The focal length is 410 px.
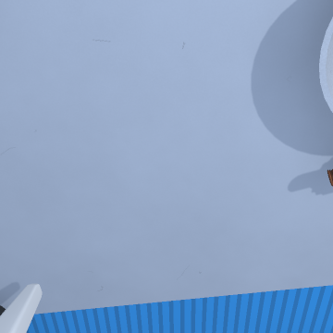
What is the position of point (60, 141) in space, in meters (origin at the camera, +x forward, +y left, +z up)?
(0.244, 0.061, 0.015)

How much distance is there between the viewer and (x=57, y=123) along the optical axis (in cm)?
23.8

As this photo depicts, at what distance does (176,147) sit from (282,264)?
0.119 m

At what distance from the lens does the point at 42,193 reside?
268mm

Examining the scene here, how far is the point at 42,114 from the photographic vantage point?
235 mm

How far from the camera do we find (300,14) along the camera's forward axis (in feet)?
0.625

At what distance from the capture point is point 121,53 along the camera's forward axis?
211mm

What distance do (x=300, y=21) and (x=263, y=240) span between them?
0.473 feet

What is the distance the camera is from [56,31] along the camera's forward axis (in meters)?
0.208

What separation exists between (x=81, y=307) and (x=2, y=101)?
176 millimetres

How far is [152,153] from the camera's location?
24.3 centimetres

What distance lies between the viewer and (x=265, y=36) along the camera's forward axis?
19.8cm

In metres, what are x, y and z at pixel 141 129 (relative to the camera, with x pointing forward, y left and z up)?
(0.234, 0.014, 0.021)

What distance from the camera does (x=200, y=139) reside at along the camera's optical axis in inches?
9.20

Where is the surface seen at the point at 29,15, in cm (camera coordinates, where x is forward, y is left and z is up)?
(20.6, 6.6, 7.4)
